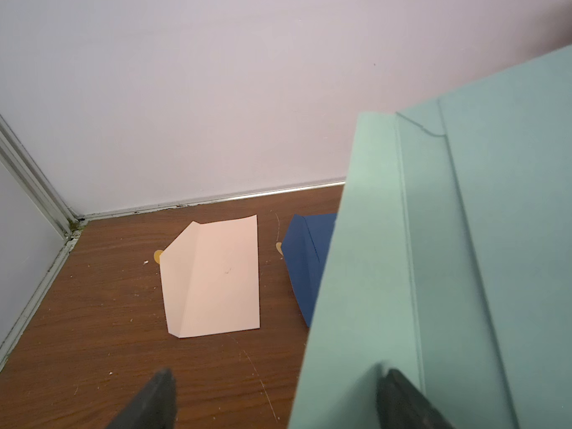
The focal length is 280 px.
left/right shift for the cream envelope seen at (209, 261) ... 111 mm left
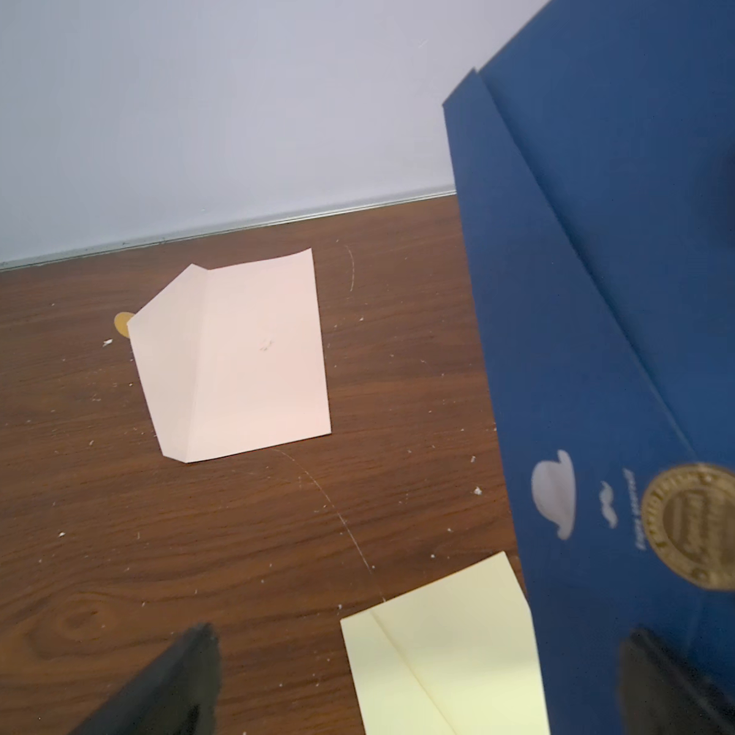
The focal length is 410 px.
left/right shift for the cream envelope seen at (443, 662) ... 17 mm right
